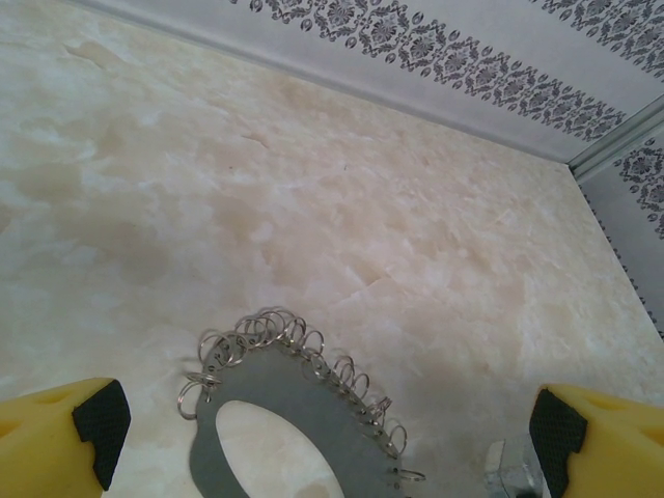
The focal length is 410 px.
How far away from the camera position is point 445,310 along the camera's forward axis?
0.402 m

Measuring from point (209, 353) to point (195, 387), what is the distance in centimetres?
2.4

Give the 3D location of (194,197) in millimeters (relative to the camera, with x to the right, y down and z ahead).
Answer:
(-106, -44, 330)

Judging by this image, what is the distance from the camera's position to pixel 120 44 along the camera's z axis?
37.4cm

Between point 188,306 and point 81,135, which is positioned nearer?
point 188,306

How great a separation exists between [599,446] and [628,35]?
68.4cm

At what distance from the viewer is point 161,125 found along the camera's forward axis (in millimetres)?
350

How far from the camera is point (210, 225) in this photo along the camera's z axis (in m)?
0.324

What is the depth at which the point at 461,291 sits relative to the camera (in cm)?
42.7

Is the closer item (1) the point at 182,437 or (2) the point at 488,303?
(1) the point at 182,437

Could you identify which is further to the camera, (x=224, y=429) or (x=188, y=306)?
(x=188, y=306)

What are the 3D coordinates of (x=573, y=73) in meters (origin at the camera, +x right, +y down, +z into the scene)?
(0.363, -0.262, 0.590)

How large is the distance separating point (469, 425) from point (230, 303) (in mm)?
227

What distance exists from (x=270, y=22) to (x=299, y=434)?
1.374 feet

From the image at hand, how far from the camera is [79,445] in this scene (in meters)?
0.078

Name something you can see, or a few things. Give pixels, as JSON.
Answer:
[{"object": "keyring", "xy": [342, 420]}]

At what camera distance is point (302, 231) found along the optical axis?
14.39 inches

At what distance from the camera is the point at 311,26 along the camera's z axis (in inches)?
18.17
